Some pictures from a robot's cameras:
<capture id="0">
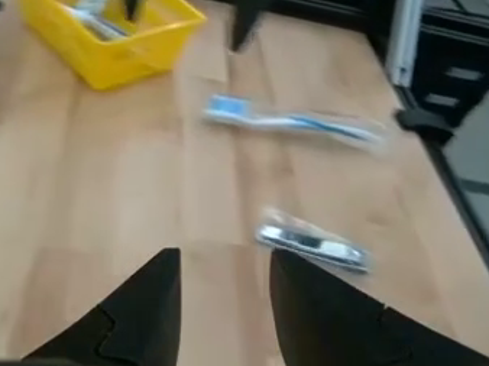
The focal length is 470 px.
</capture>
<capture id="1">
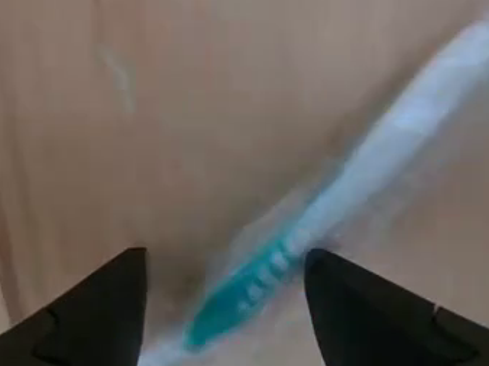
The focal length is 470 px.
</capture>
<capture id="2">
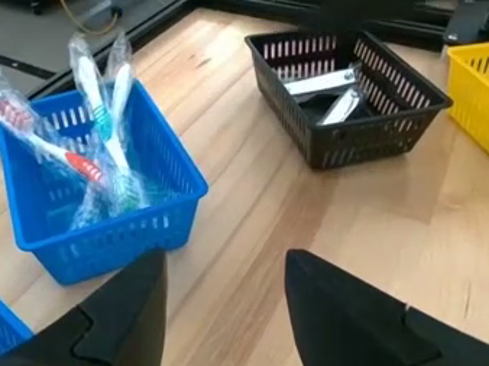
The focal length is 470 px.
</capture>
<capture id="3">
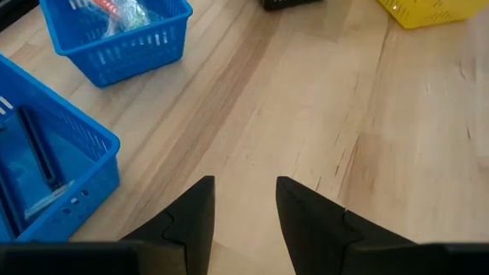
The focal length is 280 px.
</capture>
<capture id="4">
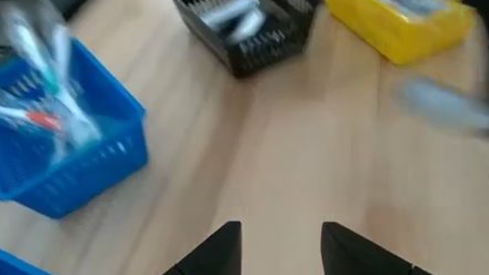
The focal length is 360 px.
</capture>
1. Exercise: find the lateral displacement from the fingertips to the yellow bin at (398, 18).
Right 11.5 cm
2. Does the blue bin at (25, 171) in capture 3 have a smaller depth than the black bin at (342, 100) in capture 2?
Yes
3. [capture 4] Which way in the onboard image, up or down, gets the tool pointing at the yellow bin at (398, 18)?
Up
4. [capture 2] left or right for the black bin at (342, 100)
Right
